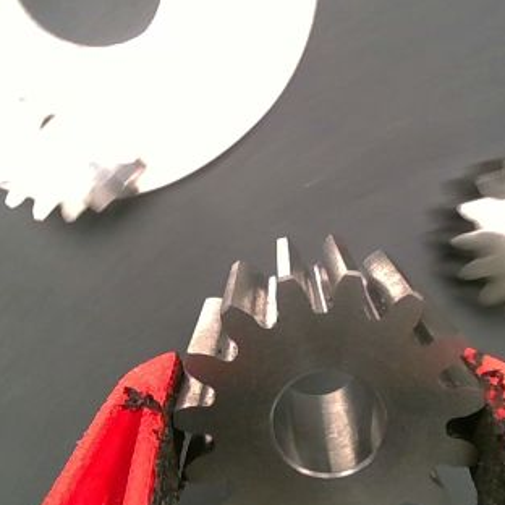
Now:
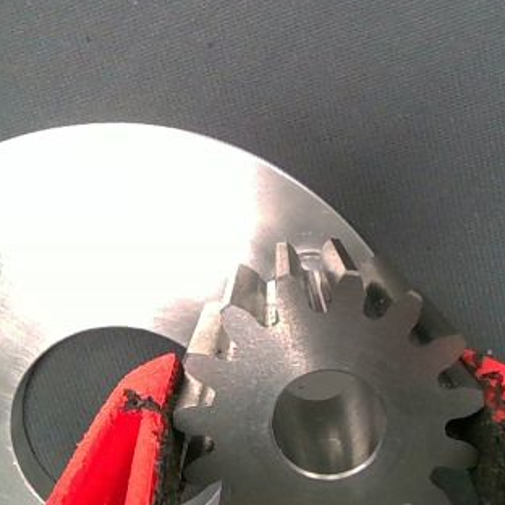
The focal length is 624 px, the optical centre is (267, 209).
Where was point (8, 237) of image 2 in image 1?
out of view
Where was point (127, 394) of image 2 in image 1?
on the gripper
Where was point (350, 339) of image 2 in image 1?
moved
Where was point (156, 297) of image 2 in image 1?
out of view
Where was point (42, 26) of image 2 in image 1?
out of view
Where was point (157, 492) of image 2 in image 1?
on the gripper
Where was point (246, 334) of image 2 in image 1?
moved
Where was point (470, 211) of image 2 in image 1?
out of view
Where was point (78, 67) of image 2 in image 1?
out of view
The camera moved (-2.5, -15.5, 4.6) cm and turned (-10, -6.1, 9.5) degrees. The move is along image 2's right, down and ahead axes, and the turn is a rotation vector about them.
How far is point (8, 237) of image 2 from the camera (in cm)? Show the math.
Same point in image 1: out of view, so can't triangulate
Depth ≈ 13.1 cm
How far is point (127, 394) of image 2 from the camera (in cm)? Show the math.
Same point in image 1: it moves with the camera, so can't triangulate
Depth ≈ 8.1 cm
